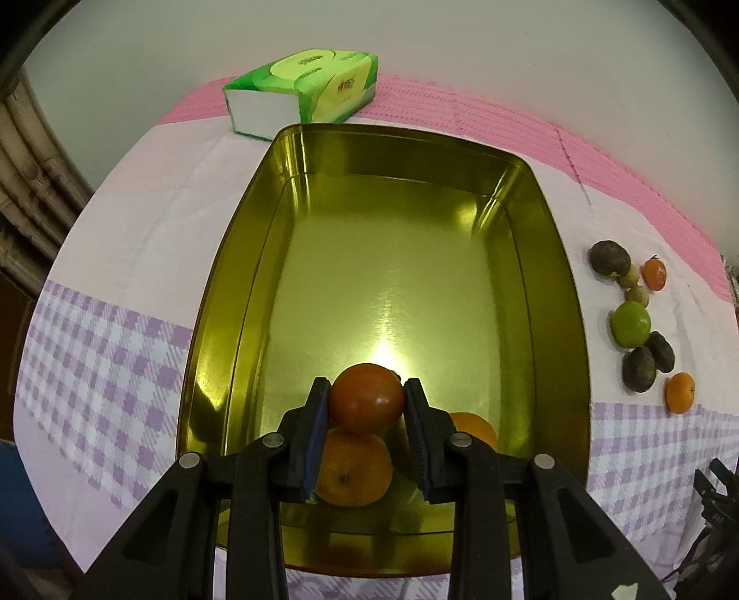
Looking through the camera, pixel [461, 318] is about 16.2 centimetres away.
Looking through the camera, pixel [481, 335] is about 15.9 centimetres away.
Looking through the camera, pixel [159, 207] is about 18.7 centimetres away.
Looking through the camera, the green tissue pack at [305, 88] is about 16.6 centimetres away.
